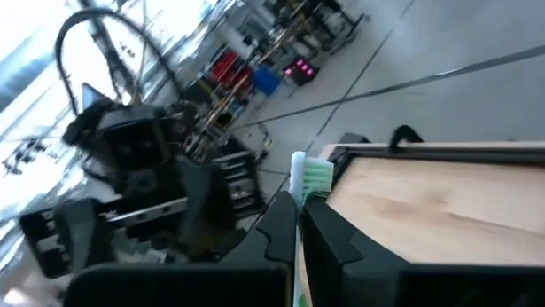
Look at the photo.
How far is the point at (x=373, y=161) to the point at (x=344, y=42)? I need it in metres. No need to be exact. 4.8m
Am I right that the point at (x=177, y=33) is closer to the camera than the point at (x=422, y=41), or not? no
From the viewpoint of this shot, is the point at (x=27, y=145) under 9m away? yes
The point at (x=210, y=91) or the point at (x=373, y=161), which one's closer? the point at (x=373, y=161)
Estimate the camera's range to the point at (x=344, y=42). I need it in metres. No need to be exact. 4.9m
